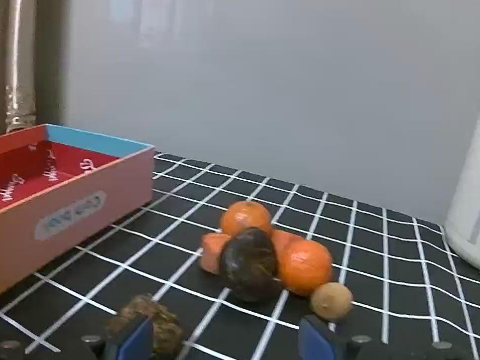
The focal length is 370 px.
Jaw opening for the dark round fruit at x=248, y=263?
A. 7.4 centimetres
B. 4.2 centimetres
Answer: B. 4.2 centimetres
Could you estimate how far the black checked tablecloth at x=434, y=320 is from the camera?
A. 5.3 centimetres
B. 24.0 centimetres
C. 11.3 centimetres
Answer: B. 24.0 centimetres
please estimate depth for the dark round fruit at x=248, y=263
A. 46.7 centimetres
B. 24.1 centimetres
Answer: B. 24.1 centimetres
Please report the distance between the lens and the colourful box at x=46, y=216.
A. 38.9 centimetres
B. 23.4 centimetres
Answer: B. 23.4 centimetres
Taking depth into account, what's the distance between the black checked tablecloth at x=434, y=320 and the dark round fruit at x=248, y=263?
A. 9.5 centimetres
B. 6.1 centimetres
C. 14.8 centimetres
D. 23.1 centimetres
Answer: C. 14.8 centimetres
